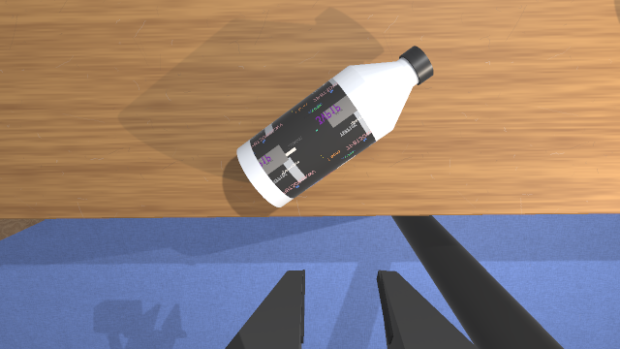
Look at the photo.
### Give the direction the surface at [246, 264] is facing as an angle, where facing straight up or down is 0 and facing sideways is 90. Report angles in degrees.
About 0°

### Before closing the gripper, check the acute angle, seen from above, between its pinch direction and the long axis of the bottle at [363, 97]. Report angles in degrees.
About 36°

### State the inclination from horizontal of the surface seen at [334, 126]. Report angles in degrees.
About 4°

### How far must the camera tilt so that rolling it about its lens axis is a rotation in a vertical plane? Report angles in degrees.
About 76°

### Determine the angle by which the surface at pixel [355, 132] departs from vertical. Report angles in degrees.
About 70°

